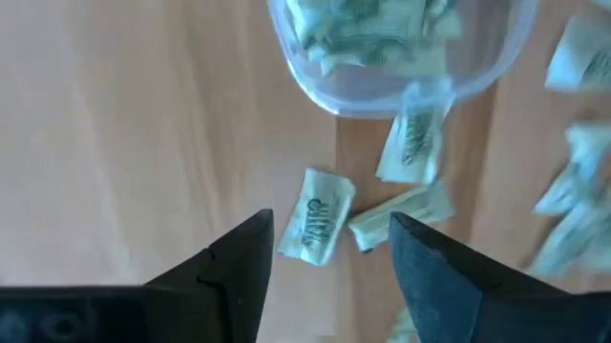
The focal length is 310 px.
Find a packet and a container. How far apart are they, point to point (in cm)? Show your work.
Packet: pixel (308, 241), depth ≈ 19.0 cm
Container: pixel (359, 91), depth ≈ 16.4 cm
Gap in the image plane ≈ 8.9 cm
Depth gap = 19.0 - 16.4 = 2.6 cm
Straight-line distance = √(gap in the image plane² + depth gap²) = √(8.9² + 2.6²) = 9.3 cm
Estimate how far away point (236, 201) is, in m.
0.187
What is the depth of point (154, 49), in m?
0.157
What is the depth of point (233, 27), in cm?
15.4
